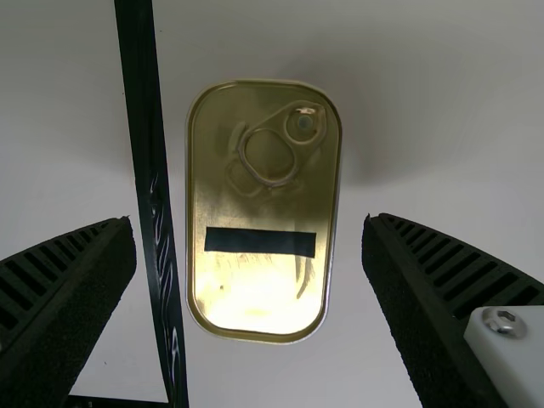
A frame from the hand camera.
Prompt: Would a ruler show the tin as wider than 4 cm?
A) Yes
B) No
Response: A)

Prompt: how long the tin is?
A) 10.1 cm
B) 21.0 cm
Response: A)

Prompt: Say the depth of the tin.
A) 7.2 cm
B) 12.8 cm
Response: B)

